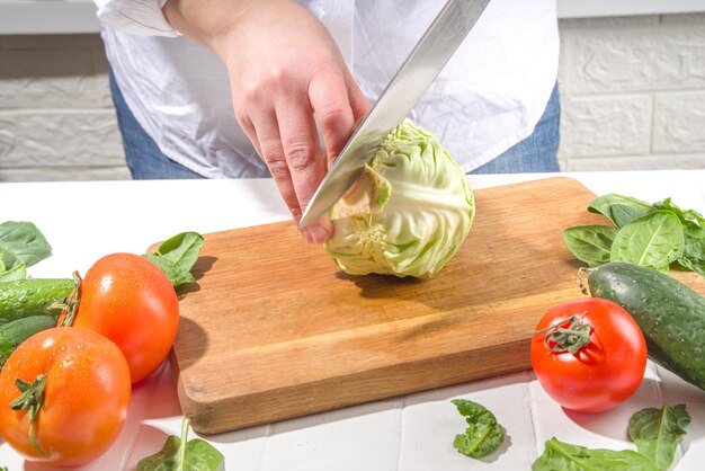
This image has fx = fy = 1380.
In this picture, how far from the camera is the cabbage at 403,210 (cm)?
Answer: 108.1
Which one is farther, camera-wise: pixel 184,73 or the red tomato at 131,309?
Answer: pixel 184,73
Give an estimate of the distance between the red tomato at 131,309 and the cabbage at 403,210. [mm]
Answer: 235
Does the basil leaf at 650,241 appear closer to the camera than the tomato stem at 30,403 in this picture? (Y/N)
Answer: N
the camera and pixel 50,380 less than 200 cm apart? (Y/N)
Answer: Y
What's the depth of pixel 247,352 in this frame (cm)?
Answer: 101.4
